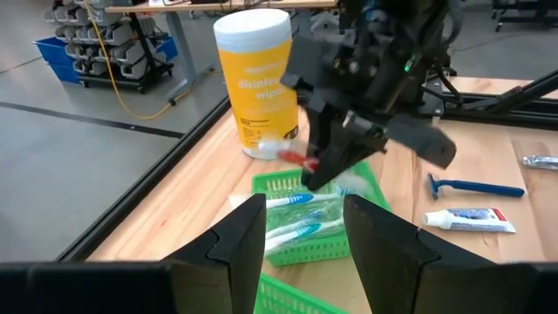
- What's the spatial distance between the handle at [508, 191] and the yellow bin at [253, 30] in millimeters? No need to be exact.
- 390 mm
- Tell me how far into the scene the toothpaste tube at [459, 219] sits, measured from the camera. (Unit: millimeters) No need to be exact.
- 334 mm
